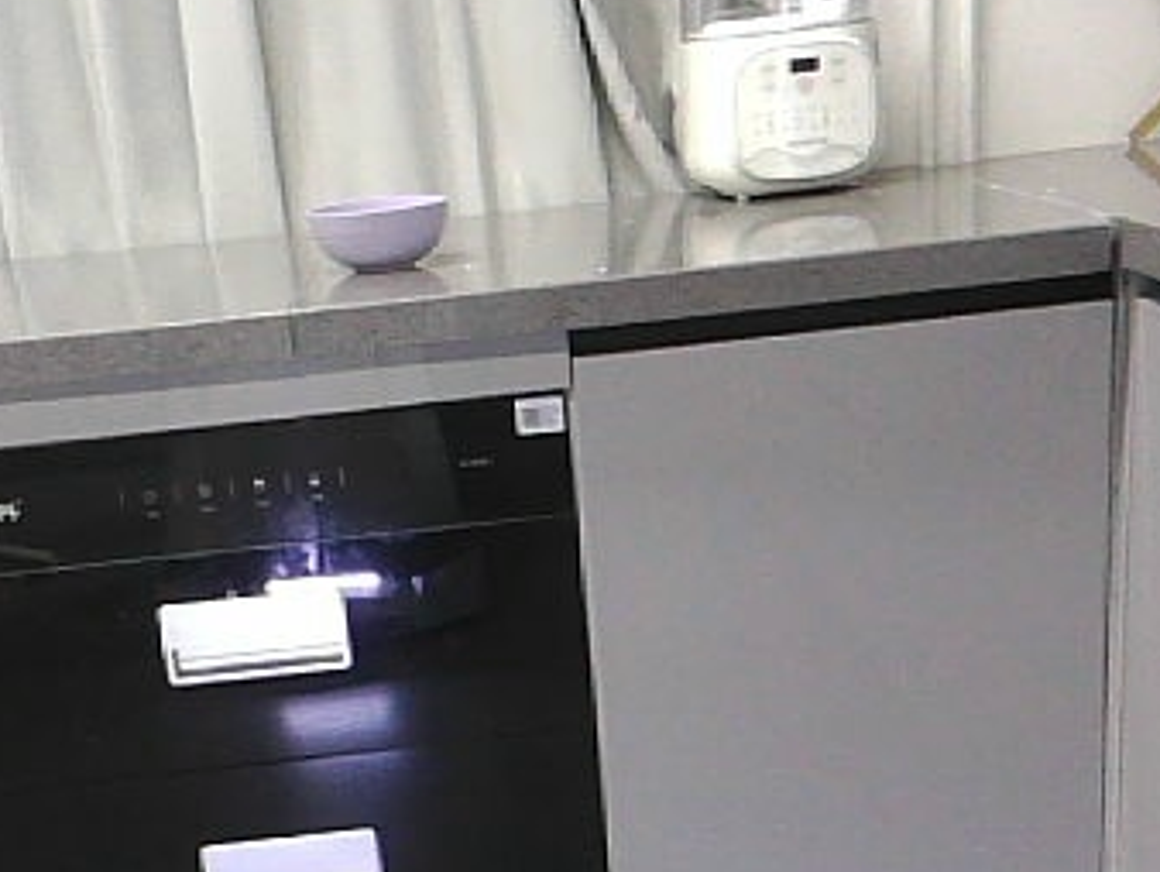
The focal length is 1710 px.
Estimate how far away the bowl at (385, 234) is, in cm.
153.9
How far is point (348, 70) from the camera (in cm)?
194.2
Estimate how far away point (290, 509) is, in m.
1.462
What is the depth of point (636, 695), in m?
1.531
